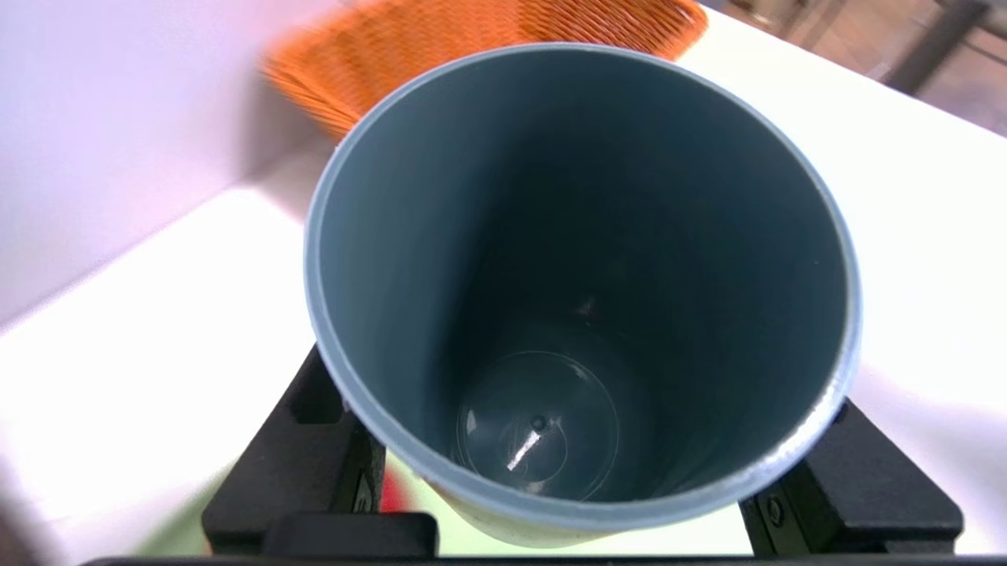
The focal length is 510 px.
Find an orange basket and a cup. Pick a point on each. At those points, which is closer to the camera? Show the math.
Orange basket: at (441, 47), depth ≈ 41.5 cm
Cup: at (582, 290), depth ≈ 15.3 cm
Compare the depths: 15.3 < 41.5
Closer to the camera: cup
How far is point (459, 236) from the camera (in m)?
0.128
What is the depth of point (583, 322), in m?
0.162
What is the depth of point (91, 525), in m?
0.248
